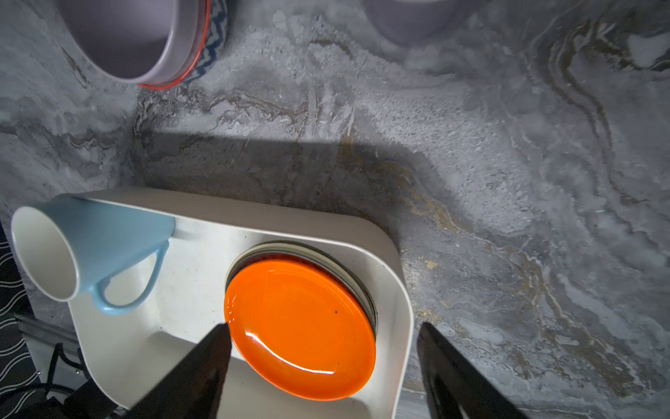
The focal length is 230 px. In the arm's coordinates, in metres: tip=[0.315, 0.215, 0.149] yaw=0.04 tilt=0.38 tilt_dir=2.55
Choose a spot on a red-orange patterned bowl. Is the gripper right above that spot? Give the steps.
Red-orange patterned bowl: pixel (214, 39)
Where the gripper would land: (366, 224)
Offset right in the picture: about -0.114 m
Offset up in the picture: about 0.142 m
Picture right, in the arm's axes = (cos(yaw), sin(yaw)) = (cos(0.04), sin(0.04)) = (0.999, 0.040)
Picture up, in the arm's axes = (-sin(yaw), cos(yaw)) = (-0.040, 0.999)
Move = offset right * picture right + offset up * picture up = -0.114 * (0.999, 0.040) + 0.142 * (-0.040, 0.999) = (-0.120, 0.137) m
Target = tip + move = (0.315, 0.215) + (-0.120, 0.137) = (0.195, 0.352) m
Distance to move = sqrt((-0.120)^2 + 0.137^2) = 0.182 m
Lined up (within 0.02 m)? 0.182 >= 0.02, so no
